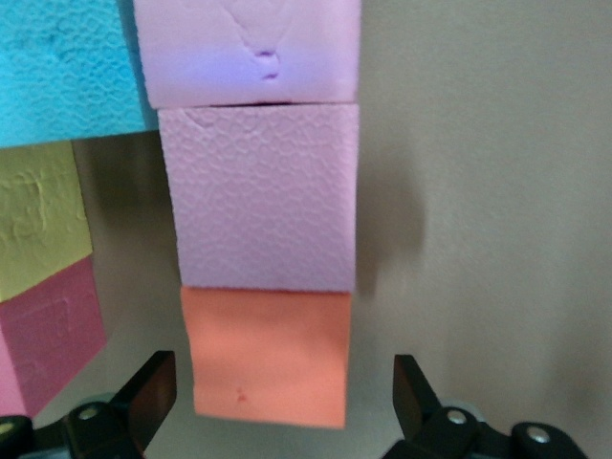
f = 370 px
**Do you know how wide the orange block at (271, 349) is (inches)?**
About 2.3 in across.

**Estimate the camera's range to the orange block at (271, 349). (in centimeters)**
13.4 cm or so.

